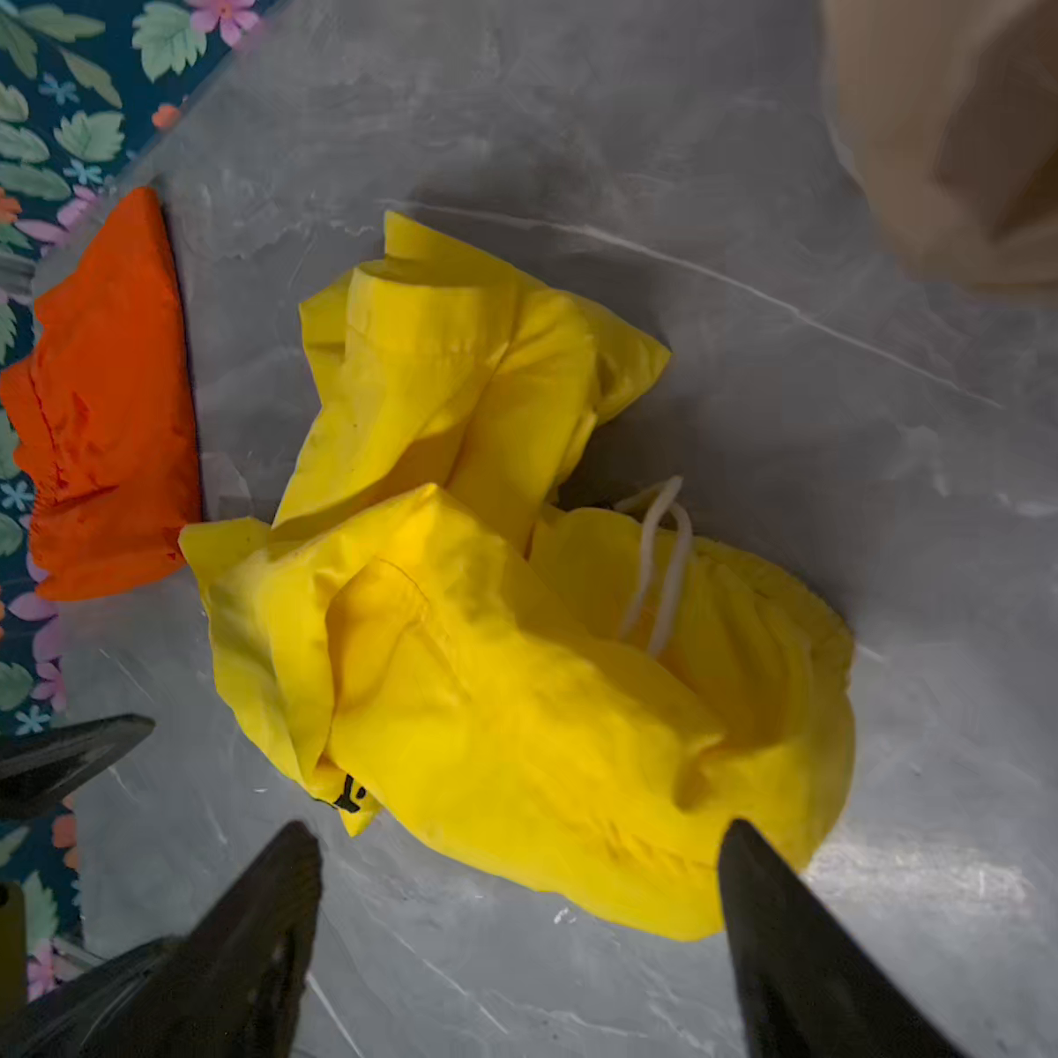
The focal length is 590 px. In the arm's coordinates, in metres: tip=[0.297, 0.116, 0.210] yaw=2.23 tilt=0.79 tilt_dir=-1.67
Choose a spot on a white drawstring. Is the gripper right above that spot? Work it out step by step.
White drawstring: at (666, 607)
Spot straight below the gripper: (666, 732)
Gap right in the picture ≈ -0.013 m
Gap up in the picture ≈ 0.025 m
Picture right, in the arm's axes = (cos(yaw), sin(yaw)) = (cos(2.23), sin(2.23)) = (-0.612, 0.790)
Picture up, in the arm's axes = (-sin(yaw), cos(yaw)) = (-0.790, -0.612)
Move = gap right * picture right + gap up * picture up = -0.013 * (-0.612, 0.790) + 0.025 * (-0.790, -0.612) = (-0.012, -0.026) m
Target = tip + move = (0.297, 0.116) + (-0.012, -0.026) = (0.285, 0.090) m
Length of the move = sqrt((-0.012)^2 + (-0.026)^2) = 0.029 m
Lined up (within 0.02 m)? 0.029 >= 0.02, so no
